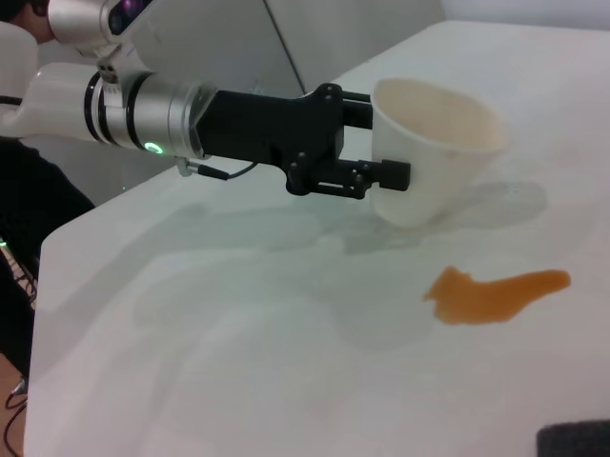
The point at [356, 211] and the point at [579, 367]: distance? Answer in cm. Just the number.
22.6
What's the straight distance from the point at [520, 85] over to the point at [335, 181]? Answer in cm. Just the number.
26.4
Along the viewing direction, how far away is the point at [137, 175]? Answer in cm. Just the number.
206.5
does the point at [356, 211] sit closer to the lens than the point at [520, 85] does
Yes.
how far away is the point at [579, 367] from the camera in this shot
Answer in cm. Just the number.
26.2
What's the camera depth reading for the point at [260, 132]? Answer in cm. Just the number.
37.5
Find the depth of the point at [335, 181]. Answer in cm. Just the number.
36.3
